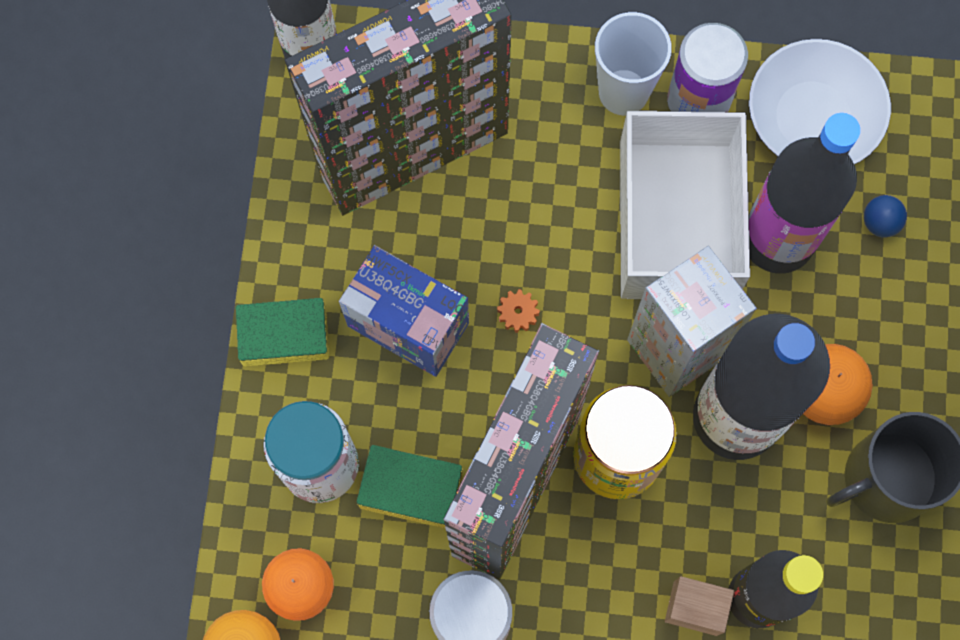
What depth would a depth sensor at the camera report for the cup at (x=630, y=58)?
1.63 meters
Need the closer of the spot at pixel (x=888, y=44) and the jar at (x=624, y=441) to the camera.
the jar at (x=624, y=441)
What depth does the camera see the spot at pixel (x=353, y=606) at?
1.52 meters
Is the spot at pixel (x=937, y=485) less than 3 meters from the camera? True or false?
true
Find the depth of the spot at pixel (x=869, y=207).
1.58 meters
